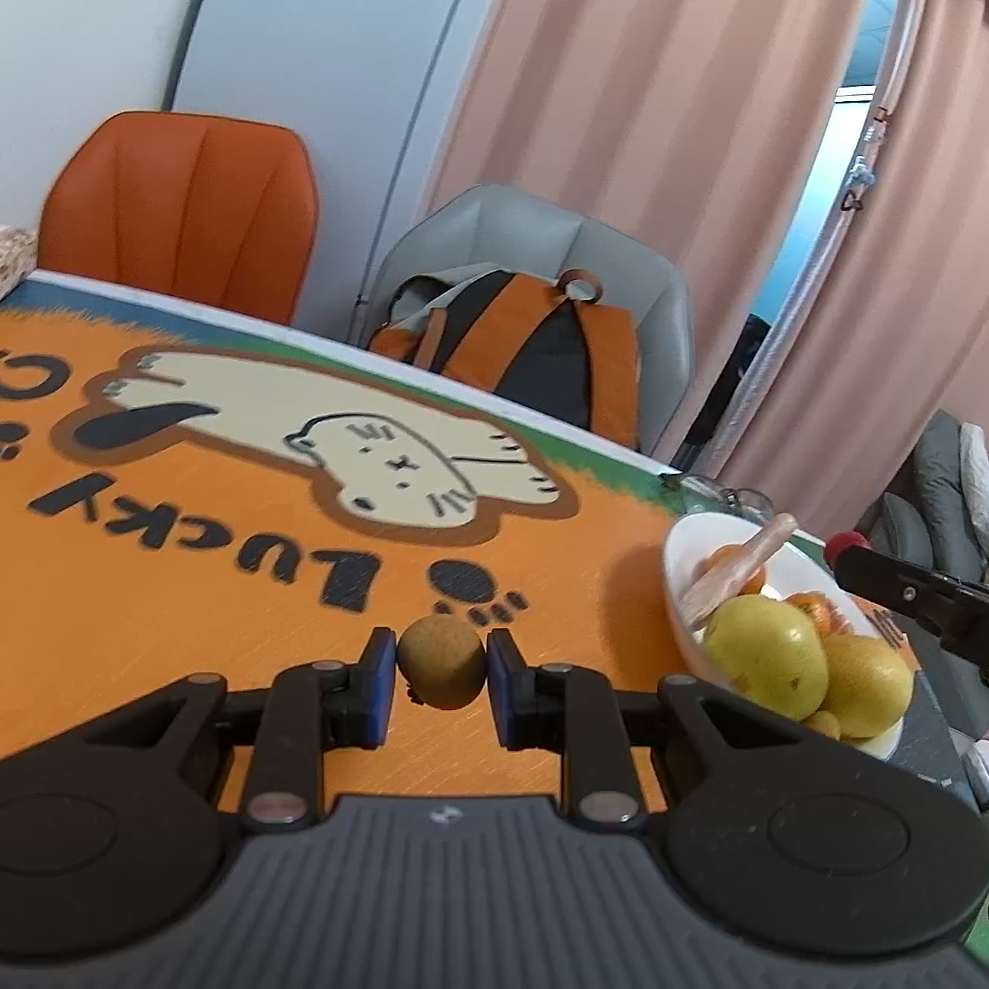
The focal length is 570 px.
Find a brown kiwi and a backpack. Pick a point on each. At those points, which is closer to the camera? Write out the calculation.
Brown kiwi: pixel (442, 660), depth ≈ 13.6 cm
Backpack: pixel (526, 351), depth ≈ 68.5 cm
Comparison: 13.6 < 68.5
Closer to the camera: brown kiwi
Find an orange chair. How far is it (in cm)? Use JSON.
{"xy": [183, 206], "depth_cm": 78.9}
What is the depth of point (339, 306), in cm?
100.7
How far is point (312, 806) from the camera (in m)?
0.060
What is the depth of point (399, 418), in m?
0.400
